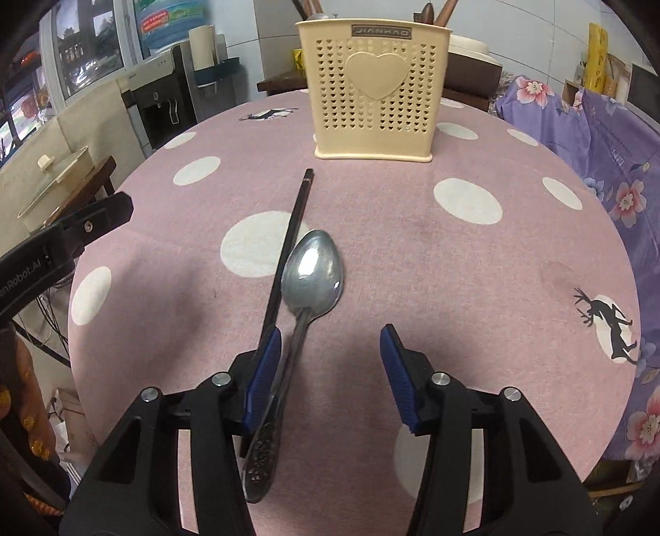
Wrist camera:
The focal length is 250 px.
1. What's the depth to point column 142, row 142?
Approximately 778 millimeters.
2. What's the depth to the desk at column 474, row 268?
Approximately 160 millimeters.
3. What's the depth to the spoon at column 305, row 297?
Approximately 143 millimeters.
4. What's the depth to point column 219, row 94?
Approximately 756 millimeters.
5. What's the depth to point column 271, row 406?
Approximately 110 millimeters.
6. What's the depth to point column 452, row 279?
Approximately 156 millimeters.
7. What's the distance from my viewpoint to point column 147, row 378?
Approximately 120 millimeters.
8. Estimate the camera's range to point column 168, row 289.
Approximately 164 millimeters.
